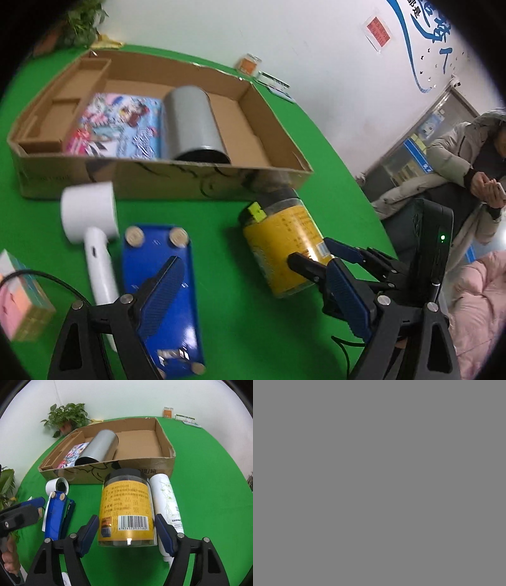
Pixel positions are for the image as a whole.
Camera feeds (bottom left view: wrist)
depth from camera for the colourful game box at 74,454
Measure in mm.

Approximately 320 millimeters.

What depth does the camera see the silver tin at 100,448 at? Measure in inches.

About 9.3 inches from the camera.

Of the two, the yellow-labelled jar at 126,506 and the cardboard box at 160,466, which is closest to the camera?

It looks like the yellow-labelled jar is nearer.

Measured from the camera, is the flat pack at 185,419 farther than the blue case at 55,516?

yes

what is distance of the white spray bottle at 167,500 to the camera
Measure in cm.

Looks like 15.7 centimeters.

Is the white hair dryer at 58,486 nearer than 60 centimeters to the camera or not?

yes

